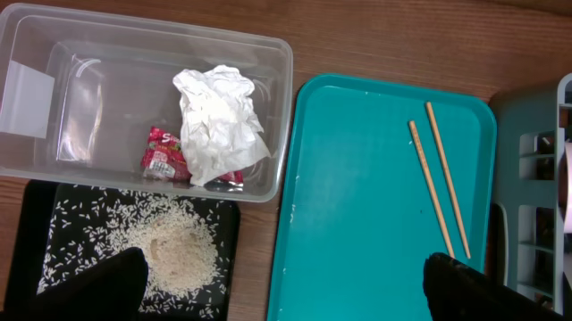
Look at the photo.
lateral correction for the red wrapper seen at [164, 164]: left
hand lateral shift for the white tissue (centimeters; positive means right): -8.2
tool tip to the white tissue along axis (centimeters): 27.5
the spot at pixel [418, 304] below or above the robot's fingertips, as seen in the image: below
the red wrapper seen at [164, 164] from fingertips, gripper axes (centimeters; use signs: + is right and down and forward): (-16.0, 9.7, 26.5)
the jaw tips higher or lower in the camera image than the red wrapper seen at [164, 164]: lower
